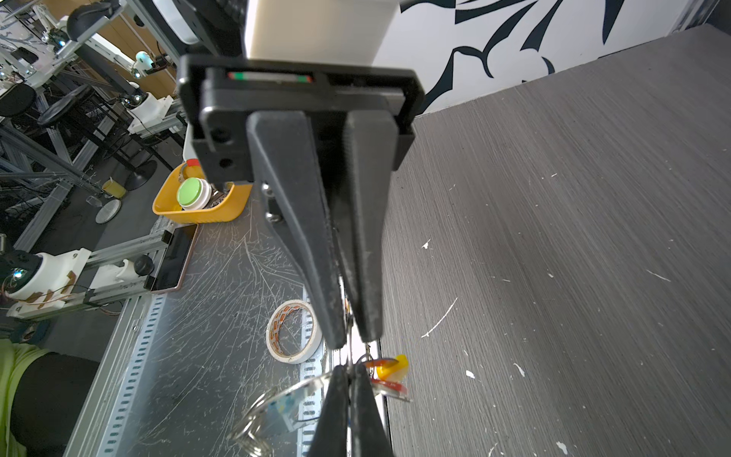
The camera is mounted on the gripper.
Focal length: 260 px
<question>From where this photo was taken, how far away is the surface at (463, 109)? Reply in plain English.</question>
<answer>The camera is 0.581 m from the surface at (463, 109).</answer>
<question>the camera and the surface at (427, 246) more than 0.8 m apart? Return a boolean.</question>
<answer>false</answer>
<question>What's the depth of the surface at (546, 360) in this frame? Reply in plain English.</question>
<answer>That's 0.324 m.</answer>
<question>What distance separates the surface at (464, 358) from the camera? Reply in plain English.</question>
<answer>Roughly 0.351 m from the viewpoint.</answer>
<question>camera to the surface at (497, 59) distance pls
Reply in plain English.</question>
<answer>It's 0.589 m away.</answer>
<question>For this image, determine the depth of the surface at (538, 204). Reply in plain English.</question>
<answer>0.424 m from the camera.</answer>
<question>So how far away from us is the surface at (543, 414) in this picture? Reply in plain English.</question>
<answer>Somewhere near 0.301 m.</answer>
<question>From the surface at (464, 358), how far is the surface at (463, 109)? Reply in plain English.</question>
<answer>About 0.492 m.</answer>
